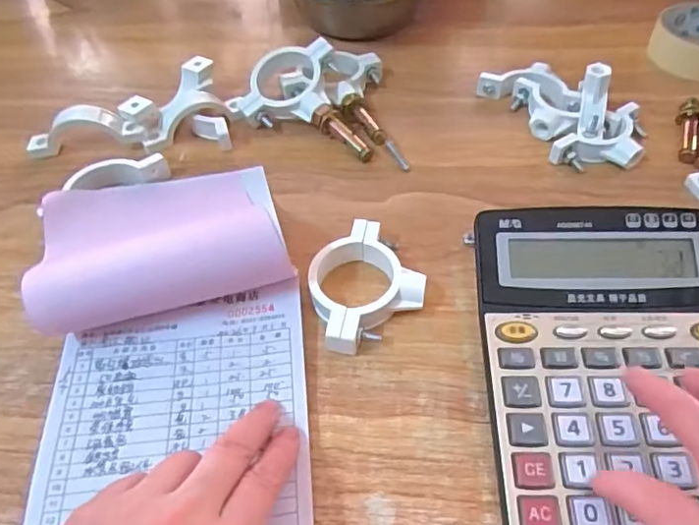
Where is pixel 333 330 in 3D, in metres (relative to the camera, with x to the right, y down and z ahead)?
(-0.009, 0.037, 0.305)

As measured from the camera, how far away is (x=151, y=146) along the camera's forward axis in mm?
438

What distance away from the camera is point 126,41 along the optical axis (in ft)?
2.590

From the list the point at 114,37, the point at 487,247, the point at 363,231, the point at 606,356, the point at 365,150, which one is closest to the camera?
the point at 606,356

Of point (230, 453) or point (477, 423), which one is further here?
point (477, 423)

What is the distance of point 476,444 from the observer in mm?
279

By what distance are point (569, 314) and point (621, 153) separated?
6.63 inches

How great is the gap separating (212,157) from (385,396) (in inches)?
9.54

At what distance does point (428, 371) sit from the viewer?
307mm

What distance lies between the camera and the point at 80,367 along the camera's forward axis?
1.006 feet

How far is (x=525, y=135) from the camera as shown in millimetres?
435

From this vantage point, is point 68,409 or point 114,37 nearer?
point 68,409

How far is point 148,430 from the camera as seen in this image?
28.6cm

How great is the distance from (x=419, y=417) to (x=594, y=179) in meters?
0.230

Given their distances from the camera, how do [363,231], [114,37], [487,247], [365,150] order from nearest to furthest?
1. [487,247]
2. [363,231]
3. [365,150]
4. [114,37]

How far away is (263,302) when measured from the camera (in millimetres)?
328

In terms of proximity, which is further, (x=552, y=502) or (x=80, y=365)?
(x=80, y=365)

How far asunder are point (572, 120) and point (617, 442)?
0.262 m

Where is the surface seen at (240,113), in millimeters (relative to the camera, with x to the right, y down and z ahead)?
(-88, -121, 456)

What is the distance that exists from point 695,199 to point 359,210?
0.237m

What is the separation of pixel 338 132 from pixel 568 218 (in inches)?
7.51

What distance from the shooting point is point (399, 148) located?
43.0 cm

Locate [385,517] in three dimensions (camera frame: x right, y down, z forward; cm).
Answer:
(1.7, 11.9, 25.9)
